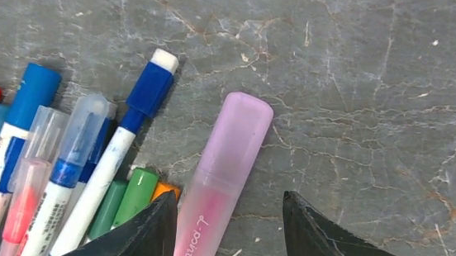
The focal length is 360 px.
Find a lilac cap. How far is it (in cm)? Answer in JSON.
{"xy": [246, 115], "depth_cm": 16.2}
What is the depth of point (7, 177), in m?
0.167
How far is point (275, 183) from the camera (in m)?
0.180
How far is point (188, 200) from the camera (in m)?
0.166
